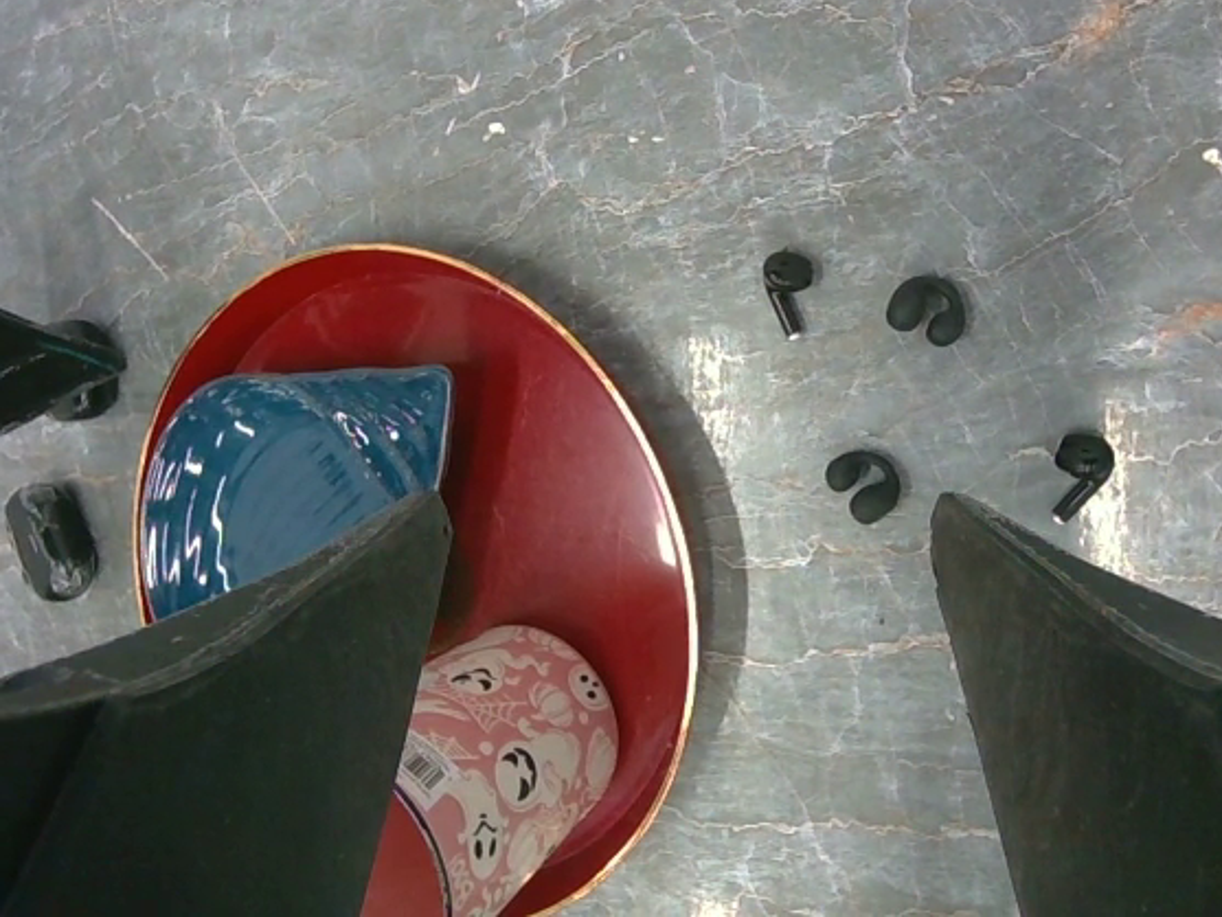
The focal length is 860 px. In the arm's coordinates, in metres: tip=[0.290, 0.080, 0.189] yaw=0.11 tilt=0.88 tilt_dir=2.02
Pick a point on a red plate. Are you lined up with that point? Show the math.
Red plate: pixel (567, 534)
Spot straight below the gripper: (872, 427)
Offset right in the image ≈ -0.126 m
Offset up in the image ≈ -0.048 m
Image right, in the arm's axes = (cos(yaw), sin(yaw)) = (cos(0.11), sin(0.11)) = (0.994, 0.110)
Image up, in the arm's axes = (-sin(yaw), cos(yaw)) = (-0.110, 0.994)
Move = offset right × image right + offset up × image up = -0.126 × (0.994, 0.110) + (-0.048) × (-0.110, 0.994) = (-0.120, -0.062) m
Goal = tip + move = (0.290, 0.080) + (-0.120, -0.062) = (0.170, 0.018) m
Distance to move = √((-0.120)² + (-0.062)²) = 0.135 m
Lined up (within 0.02 m)? 0.135 ≥ 0.02, so no
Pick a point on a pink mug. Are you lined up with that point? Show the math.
Pink mug: pixel (514, 731)
Spot straight below the gripper: (872, 427)
Offset right in the image ≈ -0.110 m
Offset up in the image ≈ -0.104 m
Image right, in the arm's axes = (cos(yaw), sin(yaw)) = (cos(0.11), sin(0.11)) = (0.994, 0.110)
Image up, in the arm's axes = (-sin(yaw), cos(yaw)) = (-0.110, 0.994)
Move = offset right × image right + offset up × image up = -0.110 × (0.994, 0.110) + (-0.104) × (-0.110, 0.994) = (-0.098, -0.115) m
Goal = tip + move = (0.290, 0.080) + (-0.098, -0.115) = (0.192, -0.035) m
Distance to move = √((-0.098)² + (-0.115)²) = 0.151 m
Lined up (within 0.02 m)? 0.151 ≥ 0.02, so no
